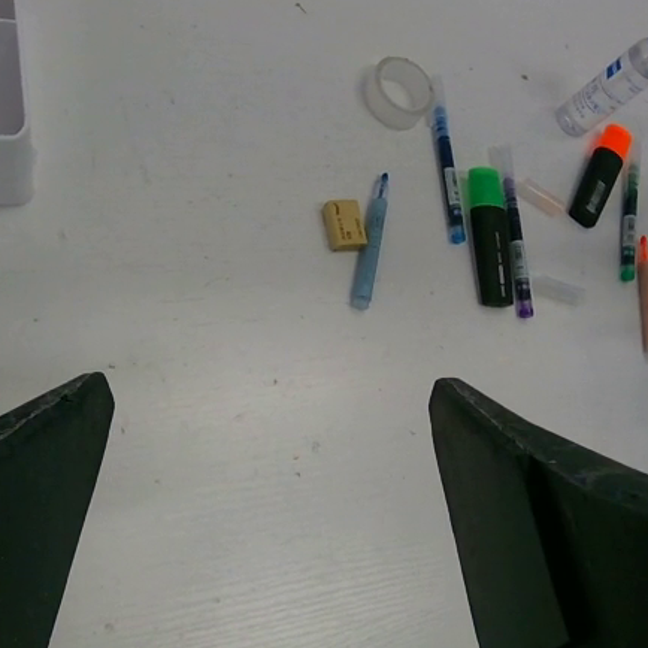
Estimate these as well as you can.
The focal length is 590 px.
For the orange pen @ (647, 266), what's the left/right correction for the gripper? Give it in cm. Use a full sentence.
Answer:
The sideways correction needed to align the end effector with the orange pen @ (647, 266) is 29.5 cm right.
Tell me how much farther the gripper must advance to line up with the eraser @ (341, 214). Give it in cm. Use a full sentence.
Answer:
Projected onto the approach axis, the distance from the fingertips to the eraser @ (341, 214) comes to 21.9 cm.
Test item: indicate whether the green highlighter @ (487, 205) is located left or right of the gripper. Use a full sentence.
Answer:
To grasp the green highlighter @ (487, 205), the jaws have to slide right.
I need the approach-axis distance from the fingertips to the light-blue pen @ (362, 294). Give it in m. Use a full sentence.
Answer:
Only counting the approach direction, the light-blue pen @ (362, 294) is forward of the fingertip plane by 0.172 m.
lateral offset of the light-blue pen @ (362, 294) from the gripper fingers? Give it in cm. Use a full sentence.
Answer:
Compared with the fingertips, the light-blue pen @ (362, 294) sits off to the side by 5.1 cm right.
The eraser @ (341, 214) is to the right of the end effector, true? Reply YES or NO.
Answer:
YES
